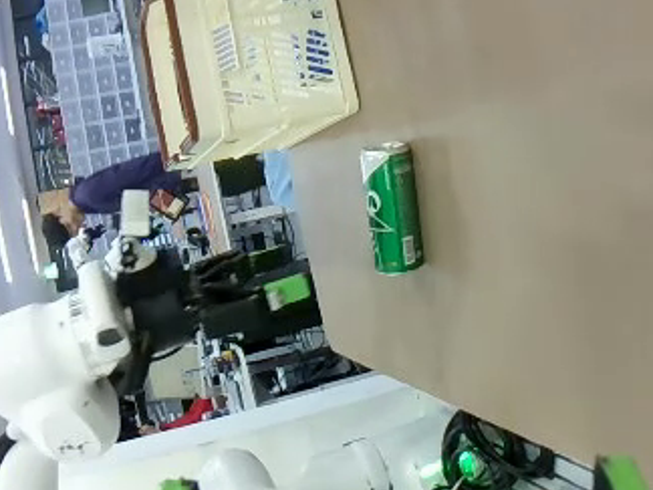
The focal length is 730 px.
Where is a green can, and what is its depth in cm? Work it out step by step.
Position in the image: (392, 208)
Opposite edges: (384, 144), (400, 274)
Apparent size = sqrt((400 - 384)**2 + (274 - 144)**2) = 131 px
Actual size ~ 13.3 cm
Depth = focal length * actual size / apparent size = 730 * 13.3 / 131 = 74.1 cm
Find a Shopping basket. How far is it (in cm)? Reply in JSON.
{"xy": [254, 35], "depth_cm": 79.5}
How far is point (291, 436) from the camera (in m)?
1.894
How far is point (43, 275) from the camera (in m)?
5.868
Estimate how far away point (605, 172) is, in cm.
43.8
